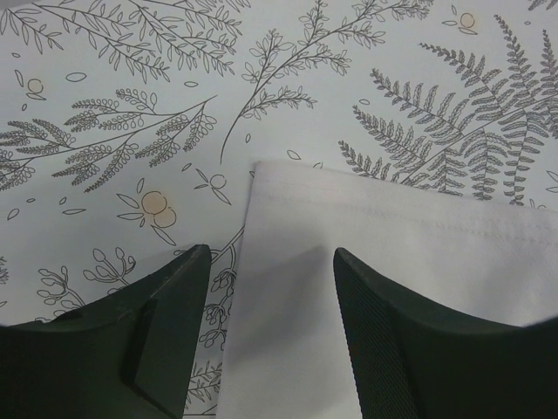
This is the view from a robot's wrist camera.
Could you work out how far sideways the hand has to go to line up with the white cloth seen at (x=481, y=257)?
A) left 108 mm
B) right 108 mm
B) right 108 mm

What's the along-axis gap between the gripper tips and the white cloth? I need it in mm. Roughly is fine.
12 mm

